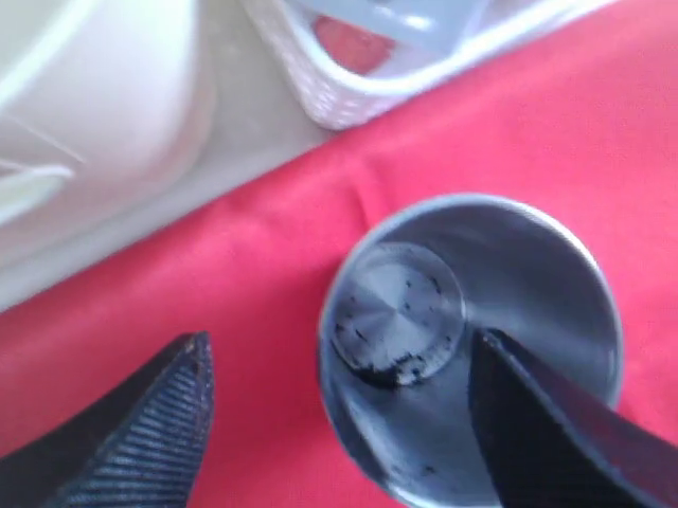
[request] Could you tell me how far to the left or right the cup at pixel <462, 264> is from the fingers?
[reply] 43 mm to the right
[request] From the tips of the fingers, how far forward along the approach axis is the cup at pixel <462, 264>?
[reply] around 69 mm
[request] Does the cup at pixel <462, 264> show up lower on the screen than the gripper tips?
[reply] no
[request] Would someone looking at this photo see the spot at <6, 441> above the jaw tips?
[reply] no
